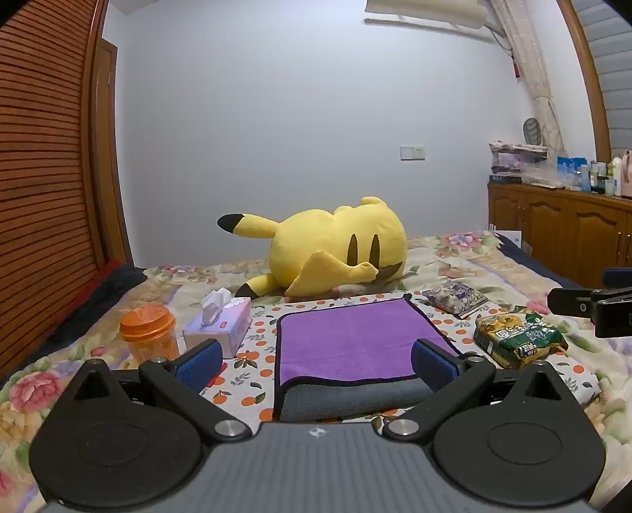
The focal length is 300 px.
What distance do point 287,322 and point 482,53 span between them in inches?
92.87

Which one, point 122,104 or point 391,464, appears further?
point 122,104

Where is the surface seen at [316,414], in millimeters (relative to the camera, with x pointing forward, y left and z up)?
(324, 4, -169)

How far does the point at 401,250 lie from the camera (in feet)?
2.555

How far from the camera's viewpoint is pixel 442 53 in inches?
59.39

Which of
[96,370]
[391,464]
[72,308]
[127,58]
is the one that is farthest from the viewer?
[127,58]

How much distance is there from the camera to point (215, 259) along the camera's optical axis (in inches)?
73.38

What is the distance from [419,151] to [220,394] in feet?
6.044

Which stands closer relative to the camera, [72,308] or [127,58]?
[72,308]

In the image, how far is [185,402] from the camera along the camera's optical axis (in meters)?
0.070

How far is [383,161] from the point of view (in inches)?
68.55

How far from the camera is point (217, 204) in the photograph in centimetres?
175.7

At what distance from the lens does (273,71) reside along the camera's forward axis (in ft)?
5.013

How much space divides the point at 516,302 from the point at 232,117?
1776mm

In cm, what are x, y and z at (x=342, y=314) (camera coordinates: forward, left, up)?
(61.7, -4.9, -8.6)

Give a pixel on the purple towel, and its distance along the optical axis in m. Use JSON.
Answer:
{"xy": [348, 339], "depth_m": 0.514}

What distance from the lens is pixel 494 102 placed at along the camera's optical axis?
1.604 metres

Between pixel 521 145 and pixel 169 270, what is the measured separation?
6.780 feet
